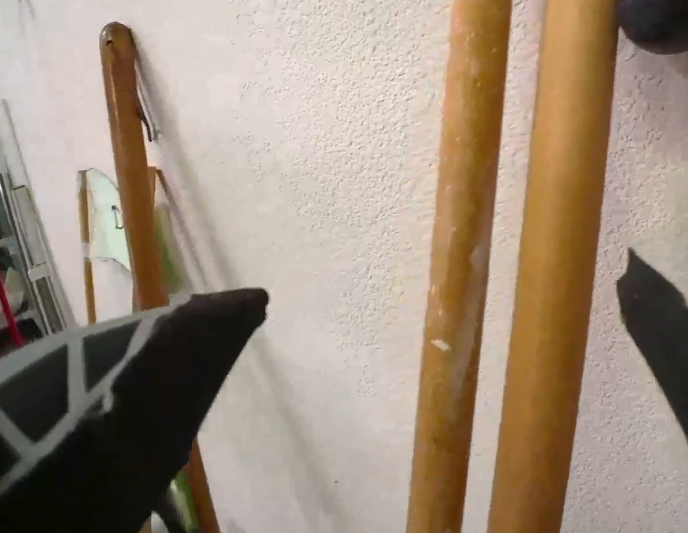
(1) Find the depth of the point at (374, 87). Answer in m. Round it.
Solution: Somewhere near 0.36 m.
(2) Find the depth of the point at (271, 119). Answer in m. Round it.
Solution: Somewhere near 0.46 m.
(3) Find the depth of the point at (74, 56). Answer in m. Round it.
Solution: Somewhere near 0.72 m.
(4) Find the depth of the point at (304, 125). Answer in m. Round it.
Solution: Somewhere near 0.43 m.
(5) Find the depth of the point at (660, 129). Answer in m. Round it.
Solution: Somewhere near 0.24 m.
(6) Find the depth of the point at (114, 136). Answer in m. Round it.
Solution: Somewhere near 0.58 m.
